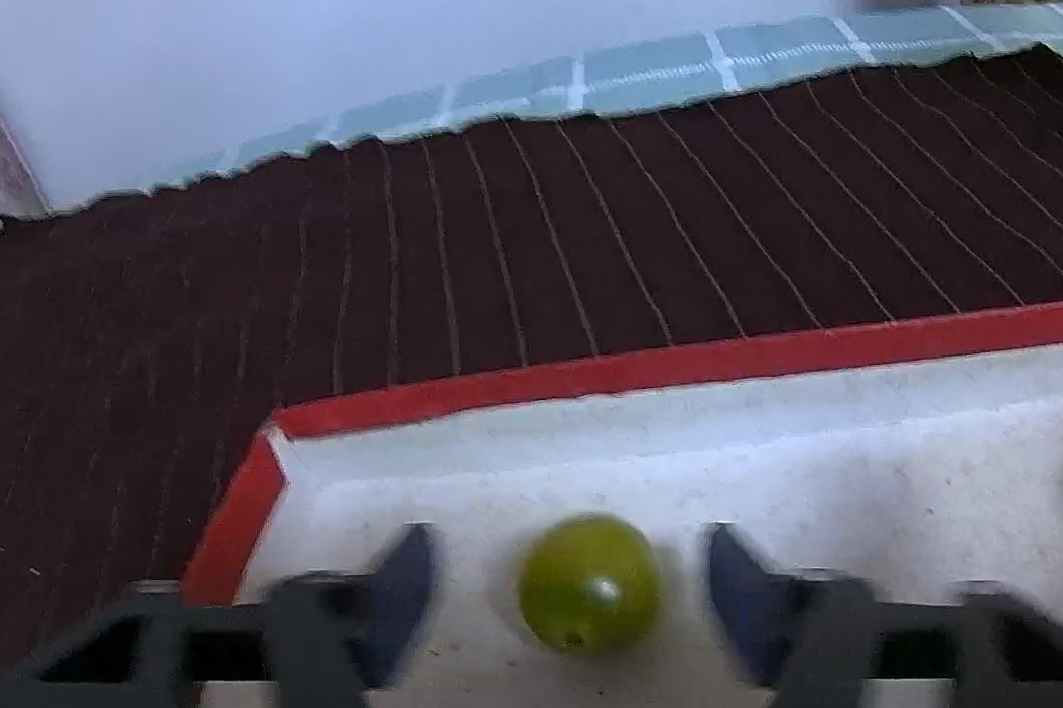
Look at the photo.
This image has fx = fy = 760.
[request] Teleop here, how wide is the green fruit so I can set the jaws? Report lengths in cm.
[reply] Best guess: 3.2 cm.
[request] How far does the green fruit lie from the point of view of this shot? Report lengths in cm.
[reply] Roughly 16.2 cm from the viewpoint.
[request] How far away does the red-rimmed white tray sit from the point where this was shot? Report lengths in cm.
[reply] 19.2 cm, roughly.
